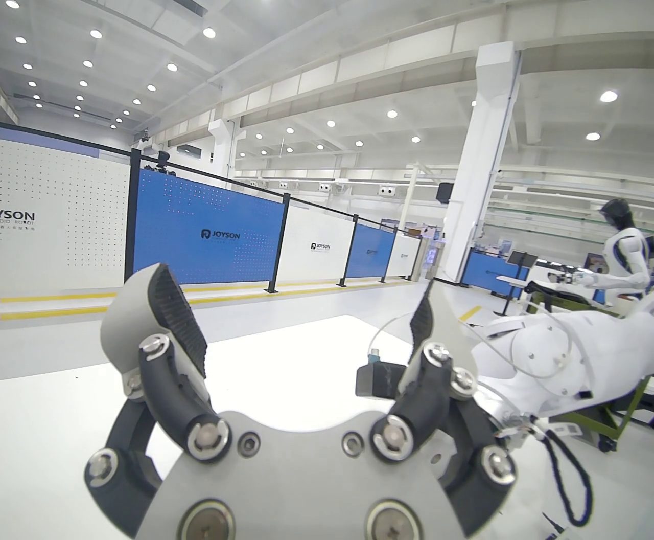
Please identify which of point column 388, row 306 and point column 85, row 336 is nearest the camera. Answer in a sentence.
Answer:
Of point column 388, row 306 and point column 85, row 336, the one in front from the camera's view is point column 85, row 336.
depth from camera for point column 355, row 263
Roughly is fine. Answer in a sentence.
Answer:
Point column 355, row 263 has a depth from the camera of 13 feet.
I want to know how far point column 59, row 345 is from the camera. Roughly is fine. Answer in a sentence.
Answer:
The camera is separated from point column 59, row 345 by 4 feet.
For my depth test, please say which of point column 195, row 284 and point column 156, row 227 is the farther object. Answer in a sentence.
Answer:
Between point column 156, row 227 and point column 195, row 284, the one that lies farther from the camera is point column 195, row 284.
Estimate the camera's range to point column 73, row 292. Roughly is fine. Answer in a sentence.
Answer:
The depth of point column 73, row 292 is 5 feet.
